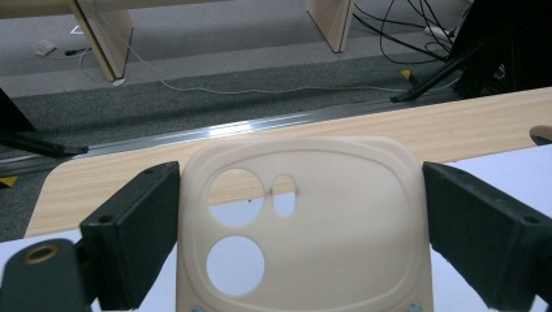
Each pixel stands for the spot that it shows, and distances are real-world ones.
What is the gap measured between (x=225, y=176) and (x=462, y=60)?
1.28 metres

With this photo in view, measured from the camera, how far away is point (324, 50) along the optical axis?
62.79 inches

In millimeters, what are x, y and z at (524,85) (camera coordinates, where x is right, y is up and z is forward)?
(980, 278, 1097)

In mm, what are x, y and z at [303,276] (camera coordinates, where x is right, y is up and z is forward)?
(9, -38, 87)

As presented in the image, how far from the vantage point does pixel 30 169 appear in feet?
3.38

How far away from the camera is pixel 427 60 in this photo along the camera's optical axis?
153.8 cm

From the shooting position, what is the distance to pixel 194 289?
0.09 meters

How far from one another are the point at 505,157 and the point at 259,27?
172.7 cm

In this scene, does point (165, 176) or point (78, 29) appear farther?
point (78, 29)

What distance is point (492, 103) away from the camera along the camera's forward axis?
356 millimetres

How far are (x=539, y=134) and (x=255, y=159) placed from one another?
387mm

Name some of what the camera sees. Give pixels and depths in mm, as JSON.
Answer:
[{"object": "cream phone case", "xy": [326, 247], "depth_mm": 88}]

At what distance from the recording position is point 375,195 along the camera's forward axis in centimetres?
8.9

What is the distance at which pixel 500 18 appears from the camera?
41.13 inches

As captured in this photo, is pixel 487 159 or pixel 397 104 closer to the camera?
pixel 487 159

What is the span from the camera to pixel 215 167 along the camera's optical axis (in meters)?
0.09

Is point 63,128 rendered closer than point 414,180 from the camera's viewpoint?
No

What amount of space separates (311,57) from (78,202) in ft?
4.79
